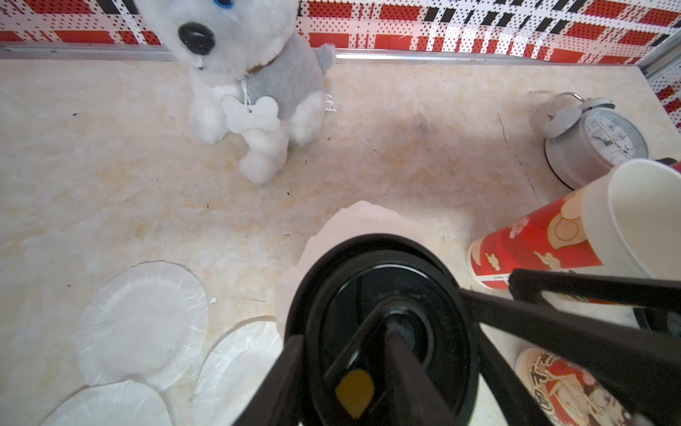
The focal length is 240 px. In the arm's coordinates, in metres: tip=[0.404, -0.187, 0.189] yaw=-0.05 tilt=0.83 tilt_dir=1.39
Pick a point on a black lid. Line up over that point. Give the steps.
Black lid: pixel (380, 288)
Going straight down, the gripper lands at: (344, 345)
Gap right in the picture ~ 0.014 m
Gap up in the picture ~ 0.021 m
Picture right, in the arm's axes = (cos(yaw), sin(yaw)) = (cos(-0.05), sin(-0.05)) = (0.999, -0.050)
Picture up, in the arm's axes = (-sin(yaw), cos(yaw)) = (0.050, 0.999)
Move = gap right * picture right + gap up * picture up = 0.014 * (0.999, -0.050) + 0.021 * (0.050, 0.999) = (0.015, 0.020) m
New position = tip + move = (0.404, -0.187) + (0.015, 0.020) = (0.419, -0.167) m
Distance to move = sqrt(0.015**2 + 0.020**2) = 0.025 m
Lined up to begin with (within 0.02 m)? 0.025 >= 0.02, so no
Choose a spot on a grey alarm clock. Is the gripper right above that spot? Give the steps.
Grey alarm clock: pixel (596, 141)
Going straight down, the gripper lands at: (344, 345)
Gap right in the picture ~ 0.374 m
Gap up in the picture ~ 0.214 m
Picture right, in the arm's axes = (cos(yaw), sin(yaw)) = (cos(-0.05), sin(-0.05)) = (0.999, -0.050)
Picture up, in the arm's axes = (-sin(yaw), cos(yaw)) = (0.050, 0.999)
Move = gap right * picture right + gap up * picture up = 0.374 * (0.999, -0.050) + 0.214 * (0.050, 0.999) = (0.384, 0.195) m
New position = tip + move = (0.404, -0.187) + (0.384, 0.195) = (0.788, 0.008) m
Distance to move = sqrt(0.384**2 + 0.195**2) = 0.431 m
Lined up (within 0.02 m)? 0.431 >= 0.02, so no
